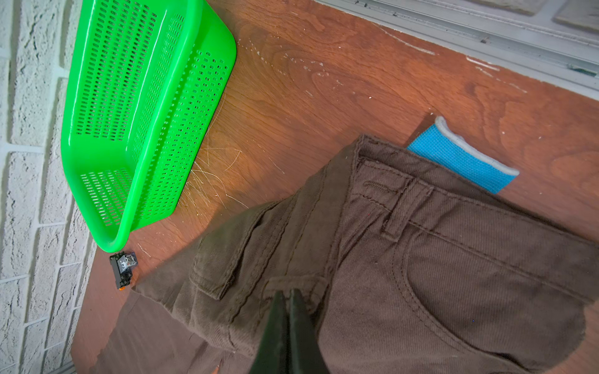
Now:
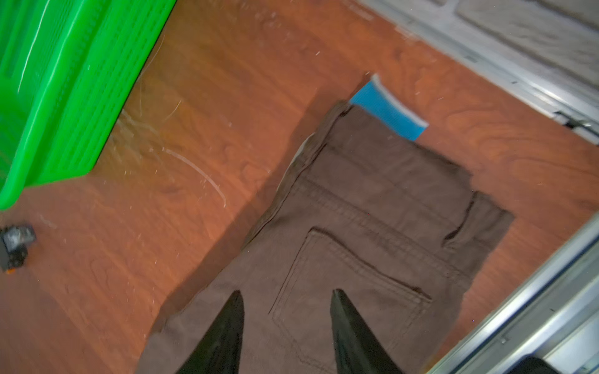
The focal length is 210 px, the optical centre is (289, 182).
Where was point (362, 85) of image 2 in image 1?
[425, 128]
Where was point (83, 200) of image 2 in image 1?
[168, 235]
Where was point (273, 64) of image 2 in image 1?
[322, 113]
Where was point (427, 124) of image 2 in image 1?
[519, 172]
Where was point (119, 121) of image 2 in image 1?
[192, 171]
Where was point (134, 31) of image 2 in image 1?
[202, 100]
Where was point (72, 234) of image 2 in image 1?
[160, 263]
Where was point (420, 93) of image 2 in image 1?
[507, 133]
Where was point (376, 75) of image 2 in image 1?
[441, 117]
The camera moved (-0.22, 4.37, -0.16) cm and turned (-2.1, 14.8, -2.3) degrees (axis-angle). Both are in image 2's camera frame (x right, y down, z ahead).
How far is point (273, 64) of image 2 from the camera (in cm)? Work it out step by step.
Same point in image 1: (322, 113)
Lens distortion: small, but non-square pixels can throw off triangulation
Depth by eye ≈ 23.9 cm
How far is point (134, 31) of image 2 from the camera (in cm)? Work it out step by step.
Same point in image 1: (202, 100)
Lens distortion: small, but non-square pixels can throw off triangulation
Depth by eye ≈ 23.6 cm
